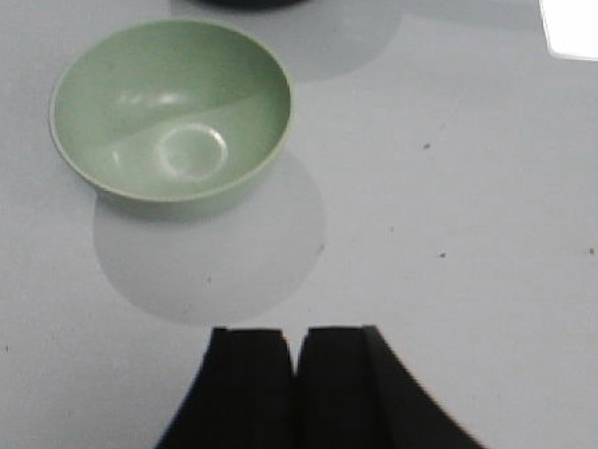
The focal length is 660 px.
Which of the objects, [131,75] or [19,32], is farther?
[19,32]

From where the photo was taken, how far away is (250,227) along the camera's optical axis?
393 mm

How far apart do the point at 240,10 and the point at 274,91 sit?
129mm

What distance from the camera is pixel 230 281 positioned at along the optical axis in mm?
374

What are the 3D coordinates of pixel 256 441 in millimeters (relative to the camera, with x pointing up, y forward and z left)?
(-27, 84, 5)

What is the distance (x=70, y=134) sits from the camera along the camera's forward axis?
37.5 centimetres

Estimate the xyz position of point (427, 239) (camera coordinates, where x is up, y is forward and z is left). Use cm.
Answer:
(-0.9, 39.5, -7.7)

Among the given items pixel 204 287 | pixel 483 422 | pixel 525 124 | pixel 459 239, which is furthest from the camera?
pixel 525 124

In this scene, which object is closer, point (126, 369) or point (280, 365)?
point (280, 365)

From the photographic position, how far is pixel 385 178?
0.416 meters

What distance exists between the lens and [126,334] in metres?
0.354

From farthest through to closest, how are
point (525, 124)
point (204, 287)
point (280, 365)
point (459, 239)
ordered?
point (525, 124) > point (459, 239) > point (204, 287) > point (280, 365)

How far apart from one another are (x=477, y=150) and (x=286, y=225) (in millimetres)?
138

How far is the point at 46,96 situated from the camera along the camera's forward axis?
435 millimetres

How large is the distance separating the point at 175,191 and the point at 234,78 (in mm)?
82

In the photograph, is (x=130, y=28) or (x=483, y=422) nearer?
(x=483, y=422)

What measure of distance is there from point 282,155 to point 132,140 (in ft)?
0.319

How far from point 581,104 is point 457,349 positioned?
0.208 m

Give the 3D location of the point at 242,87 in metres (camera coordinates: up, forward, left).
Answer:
(0.087, 0.414, 0.036)

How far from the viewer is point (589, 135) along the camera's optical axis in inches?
17.46

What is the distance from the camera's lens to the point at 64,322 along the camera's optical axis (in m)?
0.355

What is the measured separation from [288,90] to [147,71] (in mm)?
108

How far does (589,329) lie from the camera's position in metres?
0.372
